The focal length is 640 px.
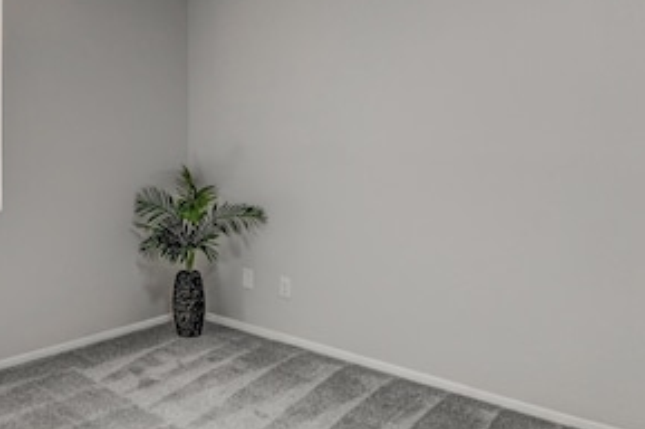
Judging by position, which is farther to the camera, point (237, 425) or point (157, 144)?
point (157, 144)

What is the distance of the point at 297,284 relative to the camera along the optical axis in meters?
4.14

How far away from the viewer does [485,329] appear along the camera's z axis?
3.52m

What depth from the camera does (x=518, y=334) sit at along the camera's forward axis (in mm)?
3426

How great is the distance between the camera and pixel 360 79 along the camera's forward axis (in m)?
3.75

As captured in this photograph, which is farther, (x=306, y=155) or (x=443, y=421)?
(x=306, y=155)

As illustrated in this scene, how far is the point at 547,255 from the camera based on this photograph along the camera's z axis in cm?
331

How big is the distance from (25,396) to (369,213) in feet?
6.87

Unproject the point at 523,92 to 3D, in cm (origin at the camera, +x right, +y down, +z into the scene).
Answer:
(94, -61, 327)

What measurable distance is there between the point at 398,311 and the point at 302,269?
2.15 ft

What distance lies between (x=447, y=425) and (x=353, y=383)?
22.6 inches

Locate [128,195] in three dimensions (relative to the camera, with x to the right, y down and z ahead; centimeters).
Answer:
(-132, -13, 419)

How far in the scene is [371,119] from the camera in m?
3.74

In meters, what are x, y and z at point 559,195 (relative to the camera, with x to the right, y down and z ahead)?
(1.06, -0.11, 3.24)

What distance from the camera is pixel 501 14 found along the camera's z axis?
10.7 ft

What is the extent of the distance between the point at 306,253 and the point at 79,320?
58.6 inches

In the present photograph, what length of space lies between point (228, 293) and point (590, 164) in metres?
2.41

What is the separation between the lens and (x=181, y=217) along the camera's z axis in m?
4.15

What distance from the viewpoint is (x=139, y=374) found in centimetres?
358

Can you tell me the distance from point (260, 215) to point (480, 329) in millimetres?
1455

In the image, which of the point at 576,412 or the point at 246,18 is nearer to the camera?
the point at 576,412
